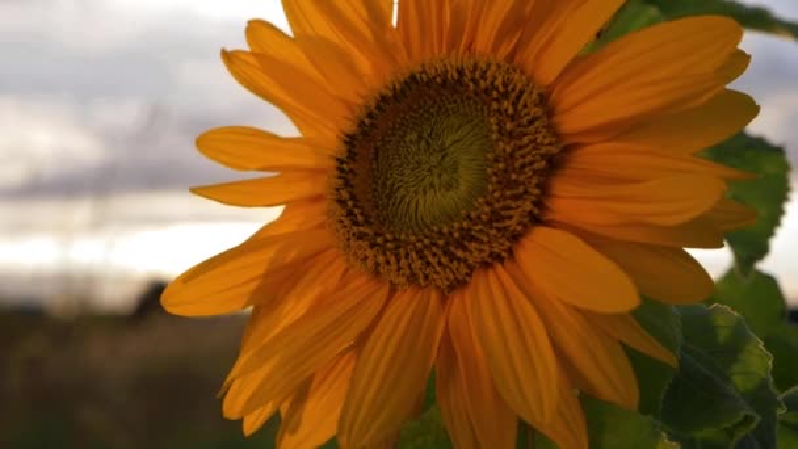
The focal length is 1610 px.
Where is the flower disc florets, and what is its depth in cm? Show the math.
Position in the image: (441, 172)
Edges: (362, 267), (525, 75)
Apparent size = sqrt((525 - 362)**2 + (267 - 75)**2) = 252 px
Physical size ~ 8.4 cm
Distance from the camera = focal length * physical size / apparent size = 1610 * 8.4 / 252 = 53.7 cm
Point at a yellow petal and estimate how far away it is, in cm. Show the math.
Position in the image: (645, 74)
Edges: (555, 110), (740, 34)
Apparent size = sqrt((740 - 555)**2 + (110 - 34)**2) = 200 px
Physical size ~ 5.9 cm
Distance from the camera = focal length * physical size / apparent size = 1610 * 5.9 / 200 = 47.5 cm
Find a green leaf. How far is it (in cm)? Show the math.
Position in the image: (755, 193)
Edges: (750, 271), (752, 137)
Apparent size = sqrt((752 - 750)**2 + (271 - 137)**2) = 134 px
Physical size ~ 5.3 cm
Distance from the camera = focal length * physical size / apparent size = 1610 * 5.3 / 134 = 63.7 cm
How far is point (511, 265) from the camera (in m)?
0.504
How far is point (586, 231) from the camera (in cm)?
48.9
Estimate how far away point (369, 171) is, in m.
0.565
